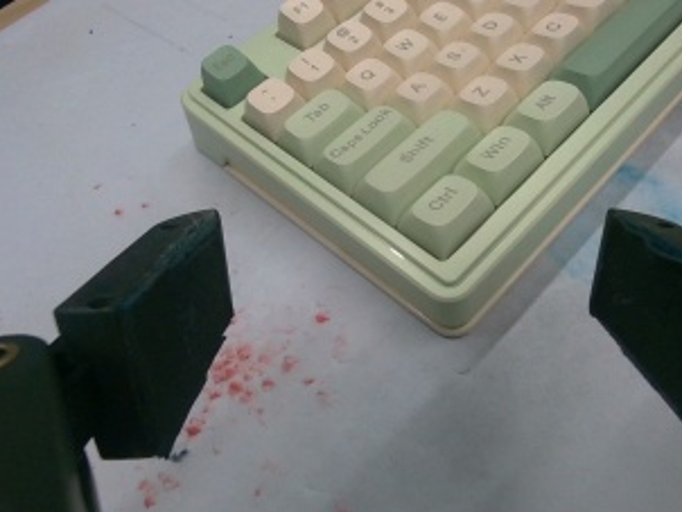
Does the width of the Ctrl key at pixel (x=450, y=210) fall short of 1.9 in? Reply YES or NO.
YES
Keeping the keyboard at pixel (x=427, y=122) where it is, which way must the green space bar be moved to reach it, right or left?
left
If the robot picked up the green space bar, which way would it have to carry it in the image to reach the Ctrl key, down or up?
down
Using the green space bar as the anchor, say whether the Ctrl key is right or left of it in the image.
left
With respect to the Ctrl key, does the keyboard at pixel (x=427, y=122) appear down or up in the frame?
up
